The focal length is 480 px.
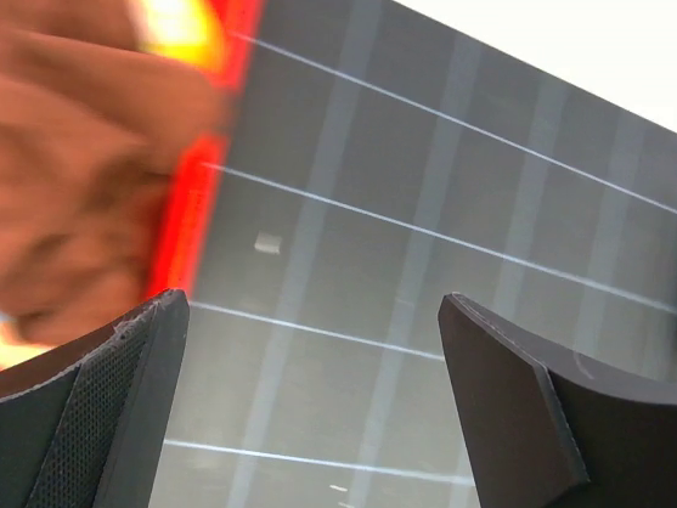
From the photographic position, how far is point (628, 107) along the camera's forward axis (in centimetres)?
51.0

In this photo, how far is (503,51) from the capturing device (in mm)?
459

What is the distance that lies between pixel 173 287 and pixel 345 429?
20.5 cm

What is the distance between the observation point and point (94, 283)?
0.997 feet

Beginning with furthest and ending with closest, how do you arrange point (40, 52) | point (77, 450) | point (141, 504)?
point (40, 52)
point (141, 504)
point (77, 450)

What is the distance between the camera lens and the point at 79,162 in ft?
0.942

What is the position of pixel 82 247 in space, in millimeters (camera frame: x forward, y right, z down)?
(304, -167, -4)

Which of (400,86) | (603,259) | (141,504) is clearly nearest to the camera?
(141,504)

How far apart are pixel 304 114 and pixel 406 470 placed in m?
0.326

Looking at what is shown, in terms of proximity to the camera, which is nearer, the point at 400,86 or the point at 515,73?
the point at 400,86

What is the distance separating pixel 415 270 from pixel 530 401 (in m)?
0.345

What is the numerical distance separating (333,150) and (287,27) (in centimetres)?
10.8

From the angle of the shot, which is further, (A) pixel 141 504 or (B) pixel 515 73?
(B) pixel 515 73

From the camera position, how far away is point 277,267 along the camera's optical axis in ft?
1.285

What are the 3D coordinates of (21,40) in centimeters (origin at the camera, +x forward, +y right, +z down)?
(26.6, -18.4, -12.4)

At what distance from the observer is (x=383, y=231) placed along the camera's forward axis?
42.1cm

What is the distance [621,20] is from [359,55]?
0.246 metres

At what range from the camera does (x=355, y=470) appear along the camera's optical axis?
41.7 centimetres

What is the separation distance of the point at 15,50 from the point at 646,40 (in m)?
0.517

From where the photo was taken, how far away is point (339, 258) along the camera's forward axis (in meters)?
0.409

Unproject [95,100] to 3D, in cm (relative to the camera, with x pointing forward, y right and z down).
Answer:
(28.8, -15.1, -9.5)

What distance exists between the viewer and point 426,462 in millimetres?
438

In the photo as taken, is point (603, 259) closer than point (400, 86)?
No
